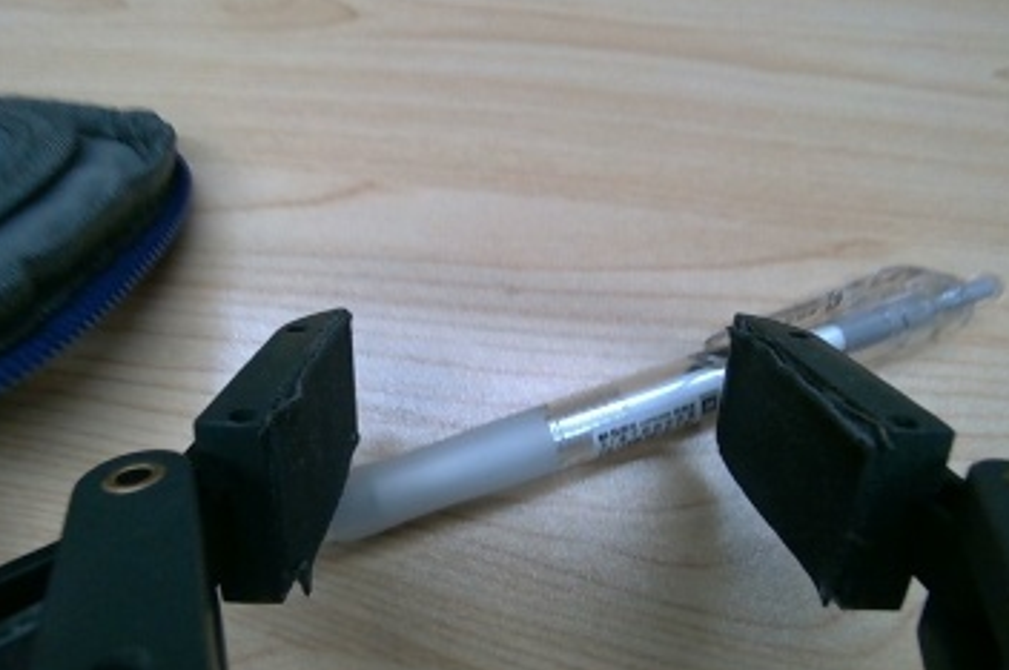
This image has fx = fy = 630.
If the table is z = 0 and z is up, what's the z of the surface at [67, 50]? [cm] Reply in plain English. It's 0.0 centimeters up.
